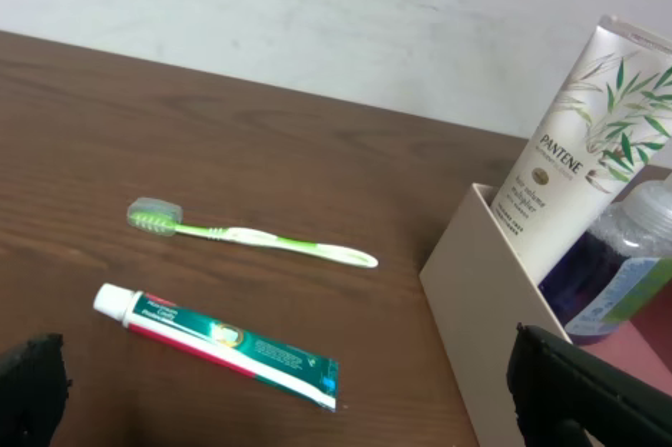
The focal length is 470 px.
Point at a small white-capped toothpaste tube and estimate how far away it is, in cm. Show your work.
Position in the image: (301, 373)
Edges: (99, 292), (336, 386)
Apparent size = √((336 - 99)² + (386 - 292)²) = 255 px
Actual size ≈ 14.4 cm
Distance = focal length × actual size / apparent size = 470 × 14.4 / 255 = 26.5 cm
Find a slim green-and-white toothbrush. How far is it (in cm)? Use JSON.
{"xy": [155, 215], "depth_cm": 33.3}
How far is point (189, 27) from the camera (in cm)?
55.0
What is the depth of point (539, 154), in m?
0.26
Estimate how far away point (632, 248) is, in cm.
25.7
